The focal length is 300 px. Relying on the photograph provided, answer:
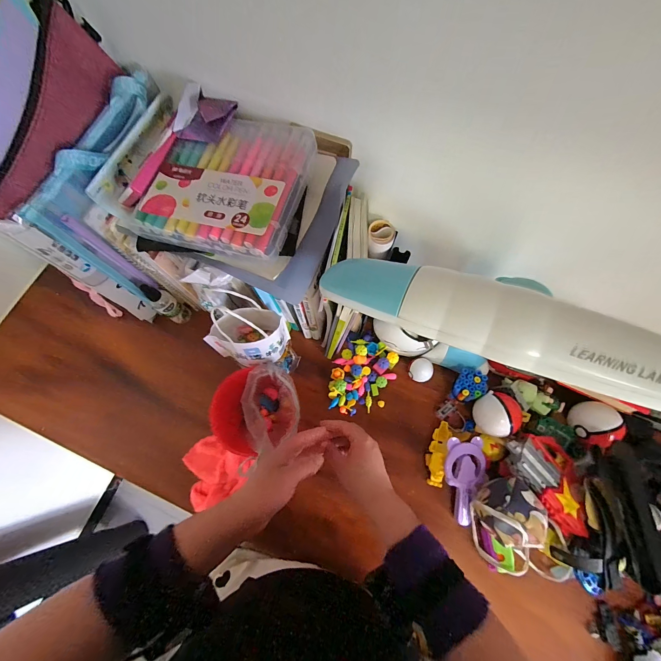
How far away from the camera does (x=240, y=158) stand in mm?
374

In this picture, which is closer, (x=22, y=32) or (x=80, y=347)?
(x=22, y=32)

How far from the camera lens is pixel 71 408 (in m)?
0.664

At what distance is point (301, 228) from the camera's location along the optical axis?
380 millimetres

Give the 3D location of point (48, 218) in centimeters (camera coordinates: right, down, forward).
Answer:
(-32.7, -13.0, 35.2)

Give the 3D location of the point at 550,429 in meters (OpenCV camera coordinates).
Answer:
(0.386, 0.173, 0.533)

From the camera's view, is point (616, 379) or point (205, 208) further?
point (205, 208)

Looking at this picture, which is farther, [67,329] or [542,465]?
[67,329]

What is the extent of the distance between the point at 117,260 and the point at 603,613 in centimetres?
93.9

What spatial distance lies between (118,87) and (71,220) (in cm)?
16.8

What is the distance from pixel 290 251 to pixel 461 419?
1.451 ft

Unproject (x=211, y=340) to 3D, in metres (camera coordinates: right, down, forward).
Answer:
(-0.188, 0.015, 0.482)

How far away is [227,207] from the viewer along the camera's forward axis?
1.136ft

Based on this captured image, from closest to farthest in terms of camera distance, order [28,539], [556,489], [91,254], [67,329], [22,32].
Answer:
[22,32] < [91,254] < [556,489] < [67,329] < [28,539]

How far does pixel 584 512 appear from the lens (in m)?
0.461

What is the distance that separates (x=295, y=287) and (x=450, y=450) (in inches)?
15.02

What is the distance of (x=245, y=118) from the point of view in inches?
15.71

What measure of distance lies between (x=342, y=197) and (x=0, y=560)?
1403mm

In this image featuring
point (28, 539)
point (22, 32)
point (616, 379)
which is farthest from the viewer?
point (28, 539)

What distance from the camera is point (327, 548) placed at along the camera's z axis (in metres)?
0.544

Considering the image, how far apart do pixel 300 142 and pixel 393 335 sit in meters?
0.332

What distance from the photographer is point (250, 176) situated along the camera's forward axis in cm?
35.4

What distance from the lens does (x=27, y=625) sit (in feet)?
0.833
